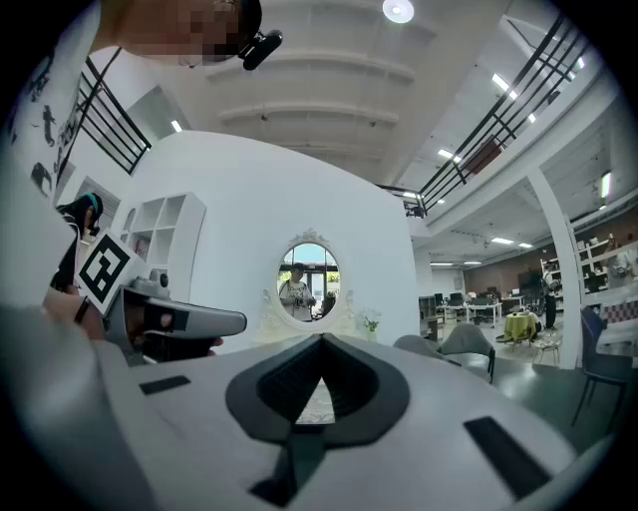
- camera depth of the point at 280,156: 1366 mm
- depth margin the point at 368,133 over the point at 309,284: 2548 mm
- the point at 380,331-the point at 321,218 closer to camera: the point at 380,331
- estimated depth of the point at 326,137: 3834 mm
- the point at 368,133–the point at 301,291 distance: 4969 mm
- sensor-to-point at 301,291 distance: 1060 mm
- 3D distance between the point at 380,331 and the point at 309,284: 633 mm
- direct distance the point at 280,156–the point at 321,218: 872 mm
